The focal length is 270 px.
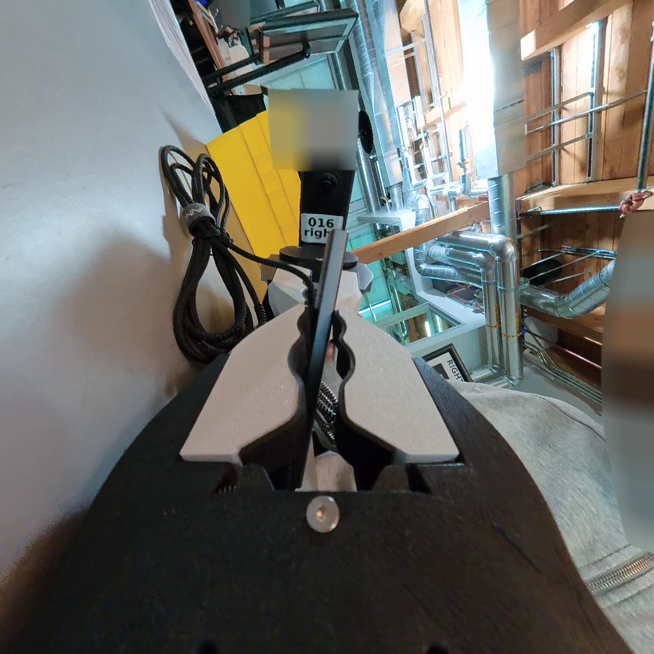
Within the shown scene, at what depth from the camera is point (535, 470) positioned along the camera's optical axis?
0.972 feet

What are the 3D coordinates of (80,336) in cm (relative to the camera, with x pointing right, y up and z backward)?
(-7.2, -0.3, -8.0)

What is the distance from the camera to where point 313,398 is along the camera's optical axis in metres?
0.117

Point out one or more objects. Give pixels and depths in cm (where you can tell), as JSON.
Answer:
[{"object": "black cable", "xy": [247, 253]}, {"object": "white table", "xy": [71, 177], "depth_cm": 10.1}, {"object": "yellow folder", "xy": [254, 184], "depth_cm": 38.0}]

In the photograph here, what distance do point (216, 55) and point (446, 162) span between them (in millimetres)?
2927

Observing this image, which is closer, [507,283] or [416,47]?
[507,283]

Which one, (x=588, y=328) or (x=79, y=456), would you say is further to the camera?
(x=588, y=328)

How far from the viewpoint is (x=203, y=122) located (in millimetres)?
413

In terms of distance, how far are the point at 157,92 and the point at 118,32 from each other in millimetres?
43

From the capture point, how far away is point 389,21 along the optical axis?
144.00 inches

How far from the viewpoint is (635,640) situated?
20.6 centimetres

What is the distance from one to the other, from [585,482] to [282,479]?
34.8cm

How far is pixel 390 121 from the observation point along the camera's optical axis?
4.297 meters

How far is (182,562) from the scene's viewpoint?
0.044 metres

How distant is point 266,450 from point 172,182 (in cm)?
19.6

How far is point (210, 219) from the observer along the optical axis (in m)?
0.176

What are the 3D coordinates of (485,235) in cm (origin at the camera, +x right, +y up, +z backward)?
(155.9, 89.6, -269.8)

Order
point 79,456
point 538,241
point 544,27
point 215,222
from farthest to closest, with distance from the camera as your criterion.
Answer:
point 538,241 > point 544,27 > point 215,222 > point 79,456
